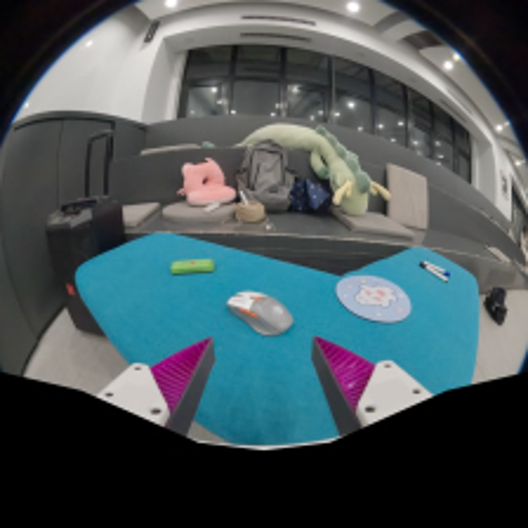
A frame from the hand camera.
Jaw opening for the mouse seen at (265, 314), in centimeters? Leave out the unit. 5.7
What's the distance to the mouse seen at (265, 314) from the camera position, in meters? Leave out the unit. 0.336
